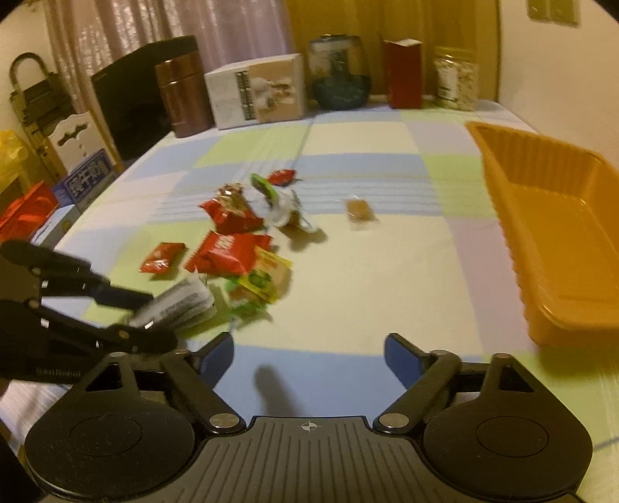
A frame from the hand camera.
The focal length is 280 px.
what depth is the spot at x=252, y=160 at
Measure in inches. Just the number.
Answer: 15.9
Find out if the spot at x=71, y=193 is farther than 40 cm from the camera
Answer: Yes
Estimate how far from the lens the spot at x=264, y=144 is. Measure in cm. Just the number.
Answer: 44.4
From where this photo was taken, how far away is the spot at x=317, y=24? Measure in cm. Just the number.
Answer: 47.8
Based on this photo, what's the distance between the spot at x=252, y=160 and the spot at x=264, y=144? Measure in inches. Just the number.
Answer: 2.4
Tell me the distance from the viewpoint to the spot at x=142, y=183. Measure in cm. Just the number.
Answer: 42.7
